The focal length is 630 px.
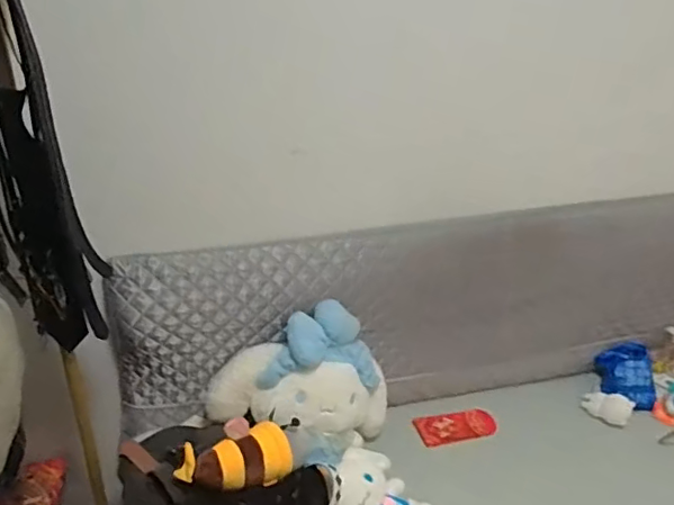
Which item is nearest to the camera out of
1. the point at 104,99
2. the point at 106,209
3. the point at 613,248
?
the point at 104,99

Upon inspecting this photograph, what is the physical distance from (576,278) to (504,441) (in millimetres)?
487

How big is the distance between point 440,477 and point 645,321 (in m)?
0.775

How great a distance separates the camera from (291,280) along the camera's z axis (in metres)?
1.366

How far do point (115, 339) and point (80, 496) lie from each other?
1.739 feet

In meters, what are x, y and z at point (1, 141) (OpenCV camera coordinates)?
(-0.464, -0.153, 0.852)

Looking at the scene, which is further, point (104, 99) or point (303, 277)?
point (303, 277)

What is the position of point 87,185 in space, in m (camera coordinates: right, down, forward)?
(-0.413, -0.110, 1.023)

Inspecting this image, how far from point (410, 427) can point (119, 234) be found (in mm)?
860

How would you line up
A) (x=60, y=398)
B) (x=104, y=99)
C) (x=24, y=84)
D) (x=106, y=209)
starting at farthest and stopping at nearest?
(x=60, y=398), (x=106, y=209), (x=104, y=99), (x=24, y=84)

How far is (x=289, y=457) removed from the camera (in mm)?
1186

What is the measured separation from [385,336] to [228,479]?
21.95 inches

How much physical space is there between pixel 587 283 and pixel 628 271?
108 mm

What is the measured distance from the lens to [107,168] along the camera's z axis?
41.20 inches

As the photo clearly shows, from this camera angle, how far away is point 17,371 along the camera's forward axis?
3.019 ft

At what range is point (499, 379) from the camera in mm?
1741

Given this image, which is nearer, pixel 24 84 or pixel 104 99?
pixel 24 84

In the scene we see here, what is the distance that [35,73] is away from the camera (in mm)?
820

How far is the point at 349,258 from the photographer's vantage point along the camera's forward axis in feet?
4.626

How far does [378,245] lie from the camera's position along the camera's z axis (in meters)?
1.443

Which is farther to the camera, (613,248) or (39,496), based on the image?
(613,248)

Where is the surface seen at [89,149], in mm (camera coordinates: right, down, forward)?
(-393, -162, 988)

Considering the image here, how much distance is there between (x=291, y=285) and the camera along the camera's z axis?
53.92 inches
